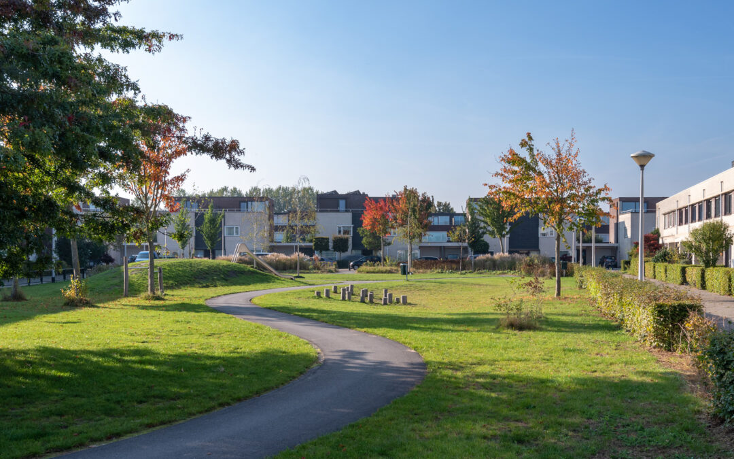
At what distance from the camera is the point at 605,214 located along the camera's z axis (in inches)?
850

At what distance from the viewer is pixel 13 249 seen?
8883 mm

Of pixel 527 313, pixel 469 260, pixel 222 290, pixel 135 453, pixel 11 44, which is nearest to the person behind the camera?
pixel 135 453

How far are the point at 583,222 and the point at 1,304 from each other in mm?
23659

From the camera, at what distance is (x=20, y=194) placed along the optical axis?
811 cm

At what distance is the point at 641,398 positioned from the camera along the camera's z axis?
7309mm

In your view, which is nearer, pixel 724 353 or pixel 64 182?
pixel 724 353

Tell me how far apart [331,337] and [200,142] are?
21.5ft

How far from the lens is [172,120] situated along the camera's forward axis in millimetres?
14211

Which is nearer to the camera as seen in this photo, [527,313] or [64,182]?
[64,182]

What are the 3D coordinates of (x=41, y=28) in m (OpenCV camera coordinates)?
(-5.94, -3.66, 9.50)

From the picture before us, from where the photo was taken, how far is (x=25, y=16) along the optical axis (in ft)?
29.8

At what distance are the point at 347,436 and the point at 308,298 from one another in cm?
1826

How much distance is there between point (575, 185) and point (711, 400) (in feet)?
52.6

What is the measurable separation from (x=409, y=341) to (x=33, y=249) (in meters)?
7.96

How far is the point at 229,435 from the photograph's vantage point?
6.25 metres

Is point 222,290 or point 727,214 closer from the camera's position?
point 222,290

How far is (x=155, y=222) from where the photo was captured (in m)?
17.8

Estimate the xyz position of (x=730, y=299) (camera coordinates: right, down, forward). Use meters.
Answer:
(14.50, 2.79, 20.81)

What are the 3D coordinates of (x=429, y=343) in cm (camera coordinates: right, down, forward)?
(145, 265, 1217)

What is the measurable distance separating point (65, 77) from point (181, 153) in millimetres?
14178

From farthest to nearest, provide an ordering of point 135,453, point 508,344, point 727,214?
point 727,214
point 508,344
point 135,453

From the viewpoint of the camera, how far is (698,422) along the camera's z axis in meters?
6.24
